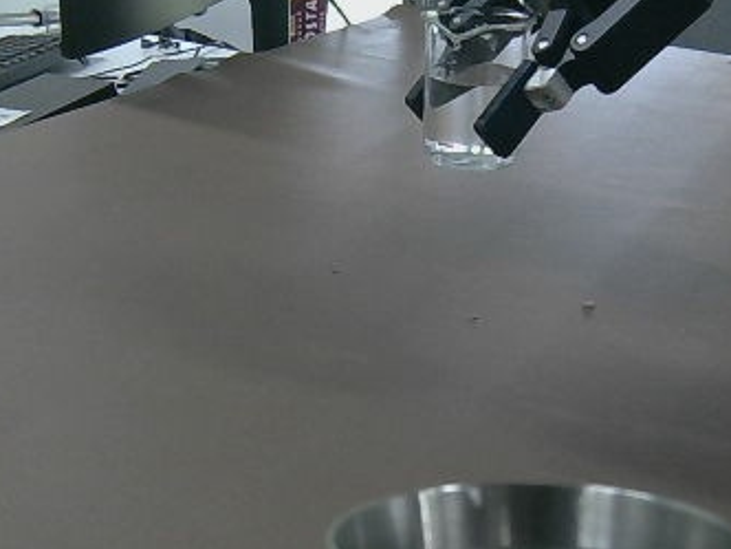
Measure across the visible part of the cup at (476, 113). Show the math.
Actual size ≈ 6.6 cm
Opposite edges: (475, 168), (479, 12)
Size in the image = √((479 − 475)² + (168 − 12)²) = 156 px
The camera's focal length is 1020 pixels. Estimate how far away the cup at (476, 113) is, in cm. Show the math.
Distance from the camera = focal length × actual size / size in the image = 1020 × 6.6 / 156 = 43.2 cm
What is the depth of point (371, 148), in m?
0.812
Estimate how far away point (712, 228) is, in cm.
70.1
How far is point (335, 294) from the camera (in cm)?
57.5
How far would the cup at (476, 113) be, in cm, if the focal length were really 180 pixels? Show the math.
Distance from the camera = focal length × actual size / size in the image = 180 × 6.6 / 156 = 7.6 cm
